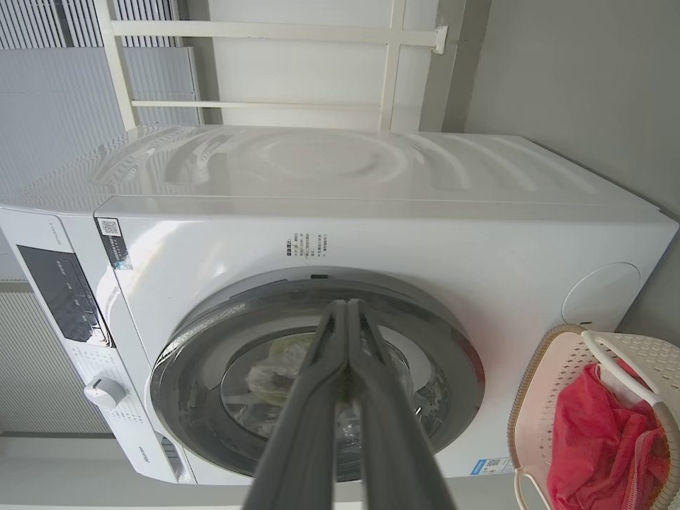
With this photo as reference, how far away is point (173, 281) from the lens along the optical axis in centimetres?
38.4

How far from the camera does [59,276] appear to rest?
377 millimetres

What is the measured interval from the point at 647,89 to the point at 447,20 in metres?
0.636

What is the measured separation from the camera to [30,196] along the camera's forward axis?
361 millimetres

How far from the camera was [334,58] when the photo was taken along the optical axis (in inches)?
39.91

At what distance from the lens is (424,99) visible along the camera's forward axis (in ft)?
3.609

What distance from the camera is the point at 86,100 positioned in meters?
1.032

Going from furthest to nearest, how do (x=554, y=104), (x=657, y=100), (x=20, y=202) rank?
1. (x=554, y=104)
2. (x=657, y=100)
3. (x=20, y=202)

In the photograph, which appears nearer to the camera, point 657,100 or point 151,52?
point 657,100

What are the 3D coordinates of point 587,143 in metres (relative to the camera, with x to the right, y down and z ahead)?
(0.400, -0.180, 0.560)

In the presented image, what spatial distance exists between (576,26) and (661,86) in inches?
8.89

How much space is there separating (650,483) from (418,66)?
1076 mm

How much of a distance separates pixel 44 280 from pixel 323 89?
2.961ft

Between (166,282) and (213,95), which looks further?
(213,95)

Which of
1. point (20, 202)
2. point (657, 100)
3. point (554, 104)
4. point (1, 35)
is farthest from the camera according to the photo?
point (1, 35)

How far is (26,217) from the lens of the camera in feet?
1.119

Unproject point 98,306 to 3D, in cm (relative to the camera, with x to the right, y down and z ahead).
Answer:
(-27.9, 6.0, 39.4)

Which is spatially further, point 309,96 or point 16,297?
point 16,297

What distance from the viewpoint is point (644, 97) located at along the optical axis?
1.512 ft

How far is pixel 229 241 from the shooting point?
0.364 m

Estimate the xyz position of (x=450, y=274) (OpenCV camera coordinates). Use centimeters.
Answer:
(12.3, 2.2, 39.0)

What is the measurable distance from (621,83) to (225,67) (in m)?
0.942

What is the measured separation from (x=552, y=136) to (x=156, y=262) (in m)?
0.691
